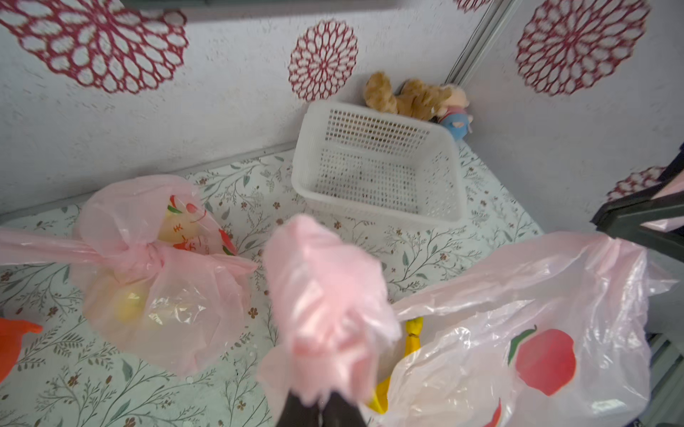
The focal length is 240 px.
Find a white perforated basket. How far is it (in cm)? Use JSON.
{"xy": [376, 168], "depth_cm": 60.2}
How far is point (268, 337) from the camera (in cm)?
40.7
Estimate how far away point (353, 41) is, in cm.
50.5
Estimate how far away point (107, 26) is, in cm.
32.3
